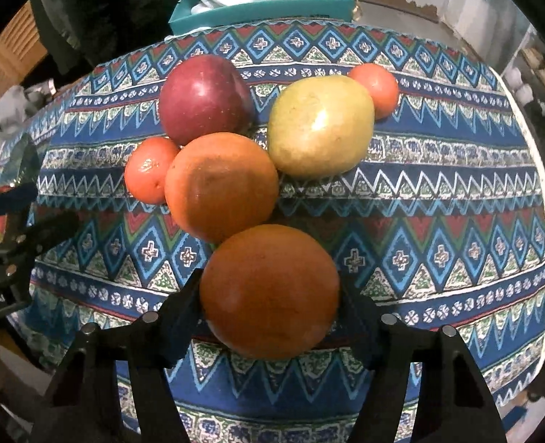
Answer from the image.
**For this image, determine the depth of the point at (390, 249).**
Its depth is about 5.3 in.

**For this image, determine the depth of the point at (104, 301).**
Its depth is about 5.3 in.

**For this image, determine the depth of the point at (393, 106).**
Its depth is about 5.3 in.

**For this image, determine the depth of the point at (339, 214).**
Its depth is about 5.8 in.

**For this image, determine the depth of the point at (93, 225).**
Its depth is about 6.0 in.

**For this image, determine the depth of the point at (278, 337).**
Its depth is about 3.3 in.

